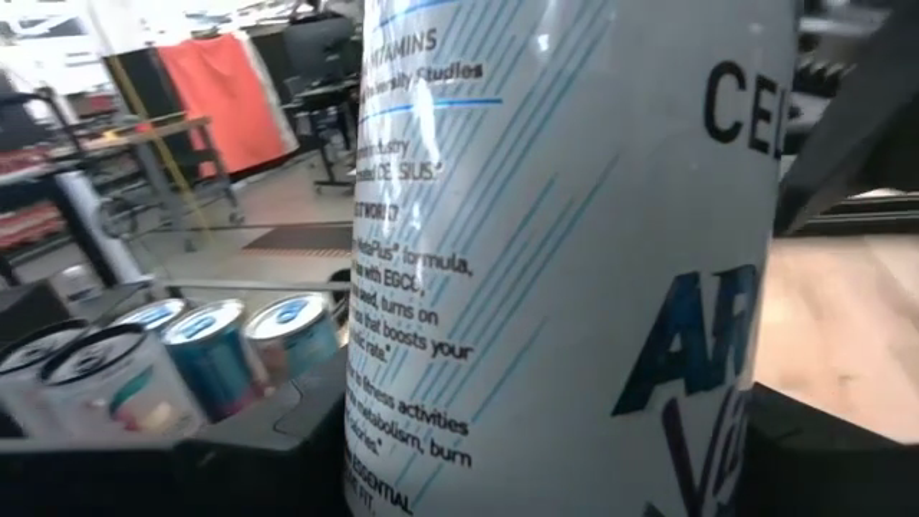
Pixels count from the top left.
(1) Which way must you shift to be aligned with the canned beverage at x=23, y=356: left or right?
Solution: left
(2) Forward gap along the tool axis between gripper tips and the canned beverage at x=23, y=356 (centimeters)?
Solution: around 14.1 cm
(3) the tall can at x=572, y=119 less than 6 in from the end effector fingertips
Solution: yes
